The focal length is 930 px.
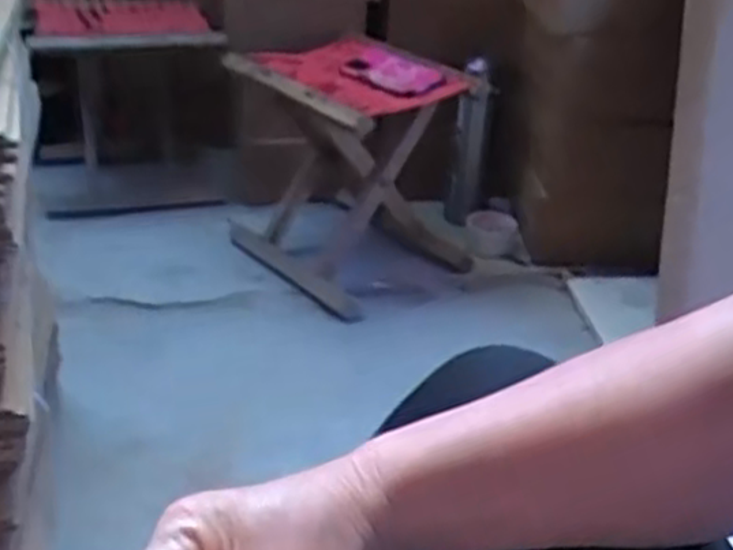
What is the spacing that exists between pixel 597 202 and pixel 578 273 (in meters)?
0.122

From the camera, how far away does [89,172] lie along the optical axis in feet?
6.601

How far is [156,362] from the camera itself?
51.78 inches

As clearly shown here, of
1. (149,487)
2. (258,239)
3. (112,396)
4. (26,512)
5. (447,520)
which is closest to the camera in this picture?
(447,520)

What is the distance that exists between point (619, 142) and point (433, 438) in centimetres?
114.3

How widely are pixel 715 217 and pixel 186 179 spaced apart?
109.5 centimetres

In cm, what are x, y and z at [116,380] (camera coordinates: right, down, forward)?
(-33.9, 14.3, 126.4)

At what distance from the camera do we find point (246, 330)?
4.545 feet

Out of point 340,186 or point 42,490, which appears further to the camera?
point 340,186

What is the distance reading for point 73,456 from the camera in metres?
1.097

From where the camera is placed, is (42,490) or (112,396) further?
(112,396)

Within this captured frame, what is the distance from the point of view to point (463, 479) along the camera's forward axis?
392 mm

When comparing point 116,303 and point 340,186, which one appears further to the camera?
point 340,186

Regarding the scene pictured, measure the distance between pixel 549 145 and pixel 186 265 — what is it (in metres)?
0.619

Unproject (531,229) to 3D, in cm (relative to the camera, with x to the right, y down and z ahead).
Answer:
(27.4, -7.4, 155.1)

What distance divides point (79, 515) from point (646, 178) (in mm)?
990

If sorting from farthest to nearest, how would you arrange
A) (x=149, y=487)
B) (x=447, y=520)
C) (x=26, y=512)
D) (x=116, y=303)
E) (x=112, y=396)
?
(x=116, y=303)
(x=112, y=396)
(x=149, y=487)
(x=26, y=512)
(x=447, y=520)

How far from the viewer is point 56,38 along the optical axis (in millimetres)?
1732

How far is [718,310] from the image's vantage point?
1.386ft

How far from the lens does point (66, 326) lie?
1.409 metres

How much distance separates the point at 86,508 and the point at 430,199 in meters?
0.899

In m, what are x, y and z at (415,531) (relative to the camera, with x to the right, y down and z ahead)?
(0.021, 0.109, 0.392)

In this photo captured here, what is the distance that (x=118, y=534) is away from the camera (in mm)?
1003
